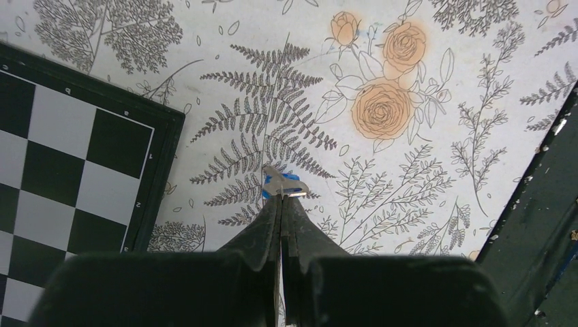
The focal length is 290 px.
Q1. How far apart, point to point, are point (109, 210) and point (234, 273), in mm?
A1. 196 mm

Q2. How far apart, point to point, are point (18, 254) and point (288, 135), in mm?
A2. 207 mm

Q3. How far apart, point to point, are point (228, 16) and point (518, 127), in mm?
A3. 204 mm

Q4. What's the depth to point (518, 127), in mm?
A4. 196 mm

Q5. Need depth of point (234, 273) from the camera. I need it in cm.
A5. 3.5 cm

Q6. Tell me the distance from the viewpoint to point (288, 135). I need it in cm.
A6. 19.9 cm

